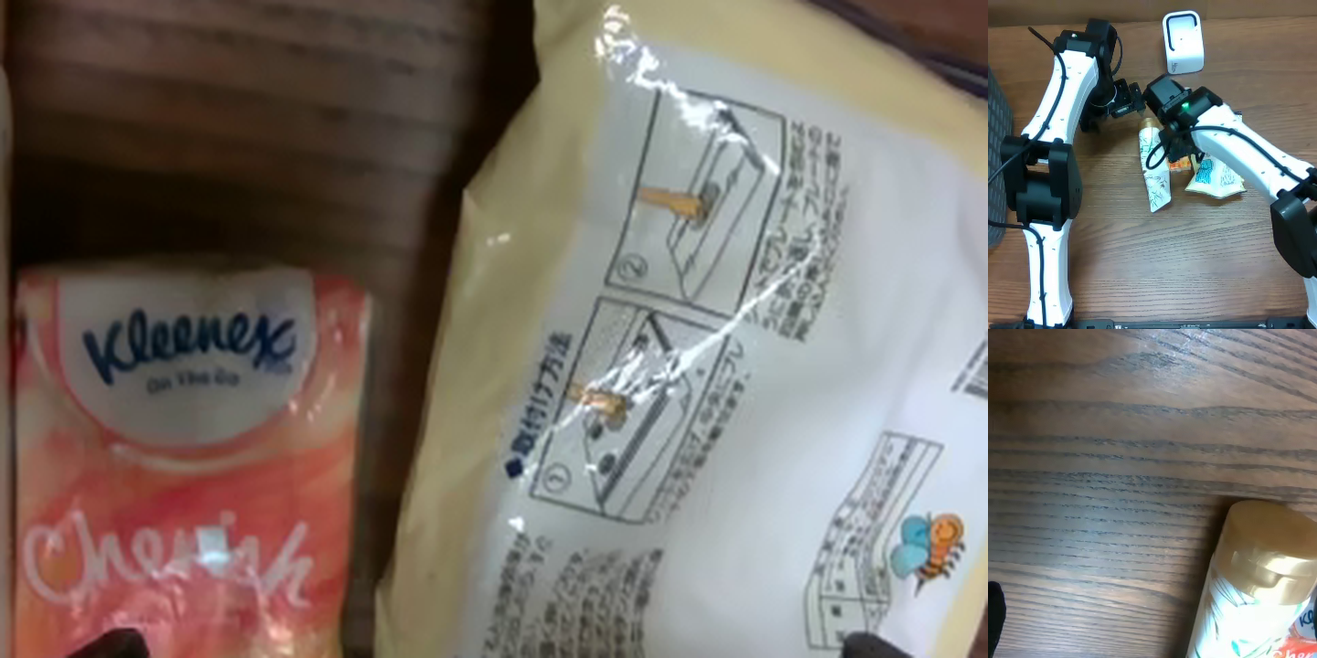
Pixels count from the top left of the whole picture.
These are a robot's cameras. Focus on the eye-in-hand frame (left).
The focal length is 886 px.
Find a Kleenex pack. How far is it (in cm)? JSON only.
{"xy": [191, 499], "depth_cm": 12.8}
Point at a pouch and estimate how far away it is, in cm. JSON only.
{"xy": [769, 414], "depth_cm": 13.3}
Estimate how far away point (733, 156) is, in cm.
12.3
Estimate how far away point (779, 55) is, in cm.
12.4
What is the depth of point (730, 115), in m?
0.122
